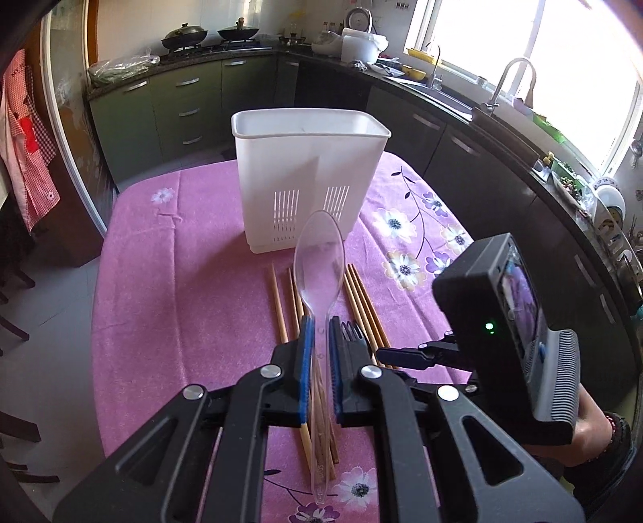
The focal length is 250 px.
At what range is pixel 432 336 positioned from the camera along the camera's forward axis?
0.264m

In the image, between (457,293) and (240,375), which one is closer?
(457,293)

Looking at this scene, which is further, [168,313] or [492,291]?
[168,313]

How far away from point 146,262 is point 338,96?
1206mm

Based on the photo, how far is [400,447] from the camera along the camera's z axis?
0.156ft

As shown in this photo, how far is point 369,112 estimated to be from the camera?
37.75 inches

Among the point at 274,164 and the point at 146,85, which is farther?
the point at 146,85

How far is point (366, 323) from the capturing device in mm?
261

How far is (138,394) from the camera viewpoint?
17.4cm

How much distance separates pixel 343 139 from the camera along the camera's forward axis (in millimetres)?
193

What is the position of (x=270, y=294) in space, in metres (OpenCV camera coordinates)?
(-0.054, 0.034, 0.268)

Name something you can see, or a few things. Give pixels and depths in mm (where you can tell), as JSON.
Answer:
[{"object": "white caddy", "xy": [306, 177], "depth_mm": 218}, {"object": "clear spoon", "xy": [320, 258]}, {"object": "worktop", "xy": [193, 258], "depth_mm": 279}]

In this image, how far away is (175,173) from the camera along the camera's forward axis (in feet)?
1.221

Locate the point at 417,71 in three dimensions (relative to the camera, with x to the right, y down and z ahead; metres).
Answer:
(0.537, -1.044, 0.957)

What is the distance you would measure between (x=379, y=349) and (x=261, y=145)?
0.680 ft

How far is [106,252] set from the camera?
25.8 centimetres

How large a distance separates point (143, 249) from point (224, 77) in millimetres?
1526

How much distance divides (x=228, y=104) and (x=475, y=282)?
1.808 m
